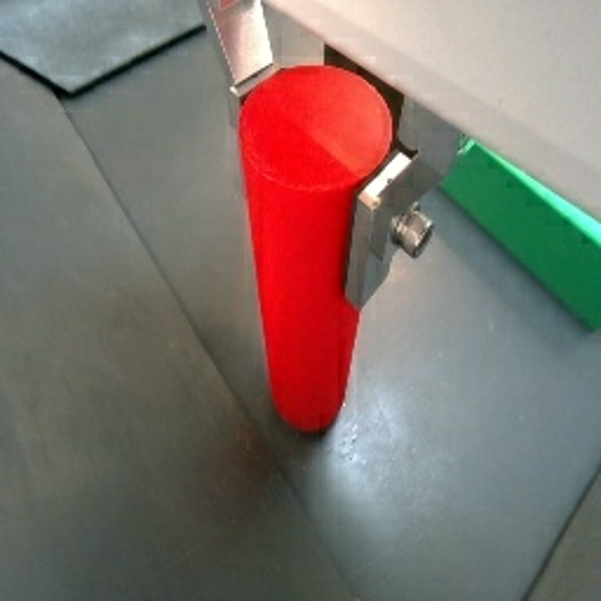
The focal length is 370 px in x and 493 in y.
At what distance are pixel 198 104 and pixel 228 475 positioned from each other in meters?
0.303

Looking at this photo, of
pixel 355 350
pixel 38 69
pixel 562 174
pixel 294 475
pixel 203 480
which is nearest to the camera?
pixel 562 174

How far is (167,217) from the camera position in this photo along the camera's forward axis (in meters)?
0.321

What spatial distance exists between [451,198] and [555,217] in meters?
0.084

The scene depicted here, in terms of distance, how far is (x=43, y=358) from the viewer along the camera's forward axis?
0.579 feet

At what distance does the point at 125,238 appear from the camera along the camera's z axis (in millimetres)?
284

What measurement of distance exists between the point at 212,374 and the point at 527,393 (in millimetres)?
215

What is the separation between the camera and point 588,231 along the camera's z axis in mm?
246

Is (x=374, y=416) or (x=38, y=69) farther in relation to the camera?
(x=38, y=69)

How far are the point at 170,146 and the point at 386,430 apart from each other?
0.281 metres

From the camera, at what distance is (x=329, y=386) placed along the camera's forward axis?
0.193 m

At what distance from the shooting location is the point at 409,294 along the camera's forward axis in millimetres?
285

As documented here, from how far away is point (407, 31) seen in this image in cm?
7.2

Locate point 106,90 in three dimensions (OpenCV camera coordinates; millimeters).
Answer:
(-206, -173, 399)

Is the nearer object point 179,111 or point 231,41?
point 231,41

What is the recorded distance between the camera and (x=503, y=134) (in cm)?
6.7

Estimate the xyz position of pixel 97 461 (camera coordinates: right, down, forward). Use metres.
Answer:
(-0.086, 0.053, 0.159)

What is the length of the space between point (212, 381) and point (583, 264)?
0.264 metres

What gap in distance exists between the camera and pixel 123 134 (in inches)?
14.48

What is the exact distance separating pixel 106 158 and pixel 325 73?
0.297 meters

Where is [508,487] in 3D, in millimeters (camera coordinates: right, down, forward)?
(133, 87, 224)

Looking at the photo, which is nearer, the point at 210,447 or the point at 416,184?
the point at 416,184

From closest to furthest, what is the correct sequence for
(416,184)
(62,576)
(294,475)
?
(416,184)
(62,576)
(294,475)
